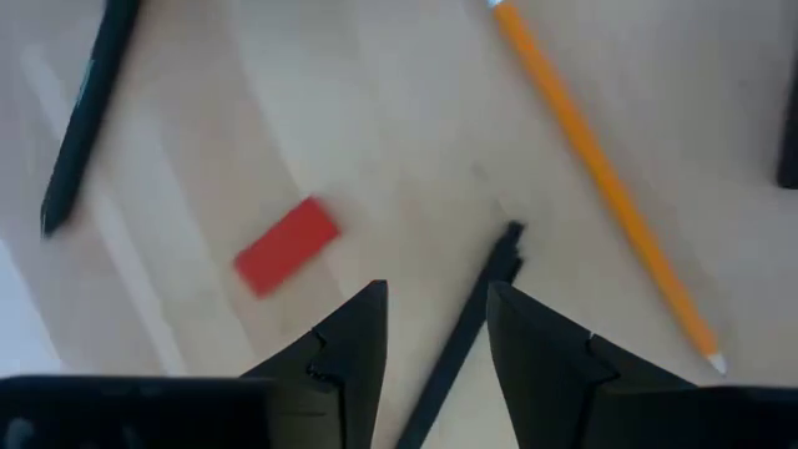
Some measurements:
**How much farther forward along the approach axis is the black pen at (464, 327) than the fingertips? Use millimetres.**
45 mm

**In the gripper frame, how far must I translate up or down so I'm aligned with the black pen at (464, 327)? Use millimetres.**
down: 39 mm

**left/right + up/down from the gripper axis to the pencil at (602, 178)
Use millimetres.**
right: 67 mm and up: 21 mm

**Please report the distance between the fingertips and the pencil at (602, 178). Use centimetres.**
9.0 cm

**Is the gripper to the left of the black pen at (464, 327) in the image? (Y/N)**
Y

